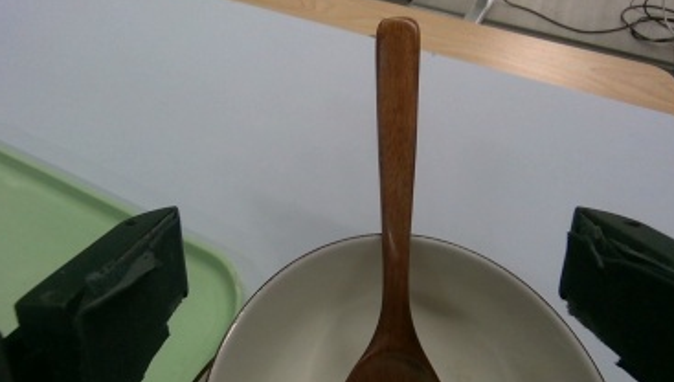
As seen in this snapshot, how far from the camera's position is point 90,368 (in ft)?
0.196

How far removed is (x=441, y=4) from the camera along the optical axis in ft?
5.499

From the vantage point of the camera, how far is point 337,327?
0.518 feet

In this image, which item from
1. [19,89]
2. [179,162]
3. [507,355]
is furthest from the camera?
[19,89]

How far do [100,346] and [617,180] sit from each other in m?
0.290

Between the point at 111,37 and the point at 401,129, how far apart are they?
32.9 centimetres

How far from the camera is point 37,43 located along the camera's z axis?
0.349m

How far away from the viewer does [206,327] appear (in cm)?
19.1

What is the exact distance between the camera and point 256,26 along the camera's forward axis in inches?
14.36

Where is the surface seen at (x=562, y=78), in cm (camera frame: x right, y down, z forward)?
(19.9, -9.9, 35.1)

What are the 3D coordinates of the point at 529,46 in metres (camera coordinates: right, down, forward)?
(0.183, -0.137, 0.380)

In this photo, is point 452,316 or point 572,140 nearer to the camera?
point 452,316

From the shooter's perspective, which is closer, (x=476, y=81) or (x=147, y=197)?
(x=147, y=197)

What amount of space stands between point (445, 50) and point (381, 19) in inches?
2.90

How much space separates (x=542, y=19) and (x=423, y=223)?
181.2 centimetres

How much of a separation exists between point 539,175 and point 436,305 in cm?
14.5

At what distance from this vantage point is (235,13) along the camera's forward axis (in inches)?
14.97

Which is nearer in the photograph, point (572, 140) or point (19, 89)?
point (572, 140)

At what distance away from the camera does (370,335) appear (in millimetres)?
163

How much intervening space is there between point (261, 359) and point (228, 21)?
32.9cm

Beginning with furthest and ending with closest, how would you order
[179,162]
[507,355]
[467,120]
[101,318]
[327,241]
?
[467,120]
[179,162]
[327,241]
[507,355]
[101,318]

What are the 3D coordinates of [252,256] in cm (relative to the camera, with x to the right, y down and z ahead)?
(-4.7, 3.6, 22.0)

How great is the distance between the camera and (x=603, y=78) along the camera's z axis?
1.154ft
